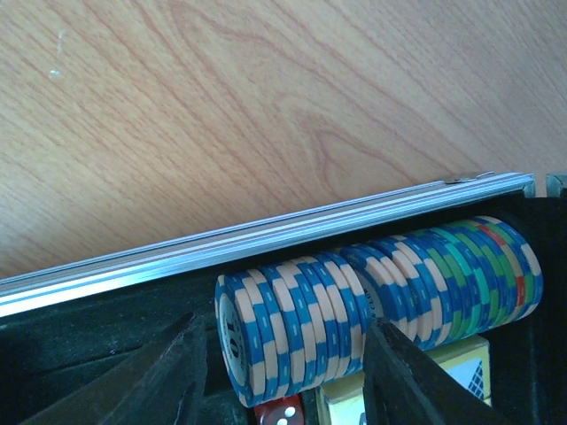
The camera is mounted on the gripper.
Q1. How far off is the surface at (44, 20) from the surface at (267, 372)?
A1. 12.3 cm

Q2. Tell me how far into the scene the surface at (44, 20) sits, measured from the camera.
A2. 10.5 cm

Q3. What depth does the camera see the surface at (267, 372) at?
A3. 8.8 cm

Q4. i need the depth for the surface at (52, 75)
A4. 10.8 cm

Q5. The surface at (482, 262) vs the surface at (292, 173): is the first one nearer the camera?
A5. yes

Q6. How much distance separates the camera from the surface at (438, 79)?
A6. 14.1 cm

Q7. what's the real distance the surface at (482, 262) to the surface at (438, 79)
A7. 7.8 cm

